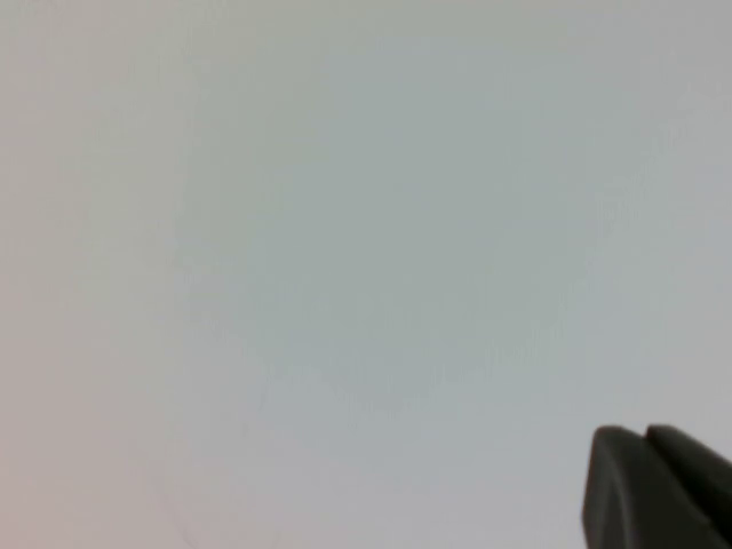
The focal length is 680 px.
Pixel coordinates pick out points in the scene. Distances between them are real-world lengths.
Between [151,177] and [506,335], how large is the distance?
0.264 meters

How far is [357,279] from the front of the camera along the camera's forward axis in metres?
0.467

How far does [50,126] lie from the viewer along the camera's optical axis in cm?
47.7

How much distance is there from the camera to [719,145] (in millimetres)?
420

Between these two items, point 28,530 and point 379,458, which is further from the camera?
point 28,530

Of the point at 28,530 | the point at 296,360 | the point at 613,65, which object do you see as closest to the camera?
the point at 613,65

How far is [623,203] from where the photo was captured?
0.434 metres

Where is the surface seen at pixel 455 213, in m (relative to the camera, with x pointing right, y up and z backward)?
(0.063, 0.052, -0.449)

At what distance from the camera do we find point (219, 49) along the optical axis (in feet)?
1.476

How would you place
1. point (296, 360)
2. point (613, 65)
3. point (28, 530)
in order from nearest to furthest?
1. point (613, 65)
2. point (296, 360)
3. point (28, 530)

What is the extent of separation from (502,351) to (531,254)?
0.068m

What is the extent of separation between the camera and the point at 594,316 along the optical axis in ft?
1.473

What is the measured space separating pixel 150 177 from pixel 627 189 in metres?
0.314

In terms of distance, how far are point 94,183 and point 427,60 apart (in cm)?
24.2

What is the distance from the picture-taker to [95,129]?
1.552 feet

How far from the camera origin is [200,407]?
504 millimetres

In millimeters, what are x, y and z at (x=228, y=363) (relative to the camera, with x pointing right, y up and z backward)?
(-95, -50, -494)

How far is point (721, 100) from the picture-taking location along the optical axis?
0.414 m

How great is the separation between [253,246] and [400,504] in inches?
8.33

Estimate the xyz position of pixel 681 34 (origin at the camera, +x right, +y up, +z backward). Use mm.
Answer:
(190, 153, -410)

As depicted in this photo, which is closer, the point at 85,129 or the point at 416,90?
the point at 416,90

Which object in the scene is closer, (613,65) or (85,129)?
(613,65)

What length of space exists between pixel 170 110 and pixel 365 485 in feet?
0.963
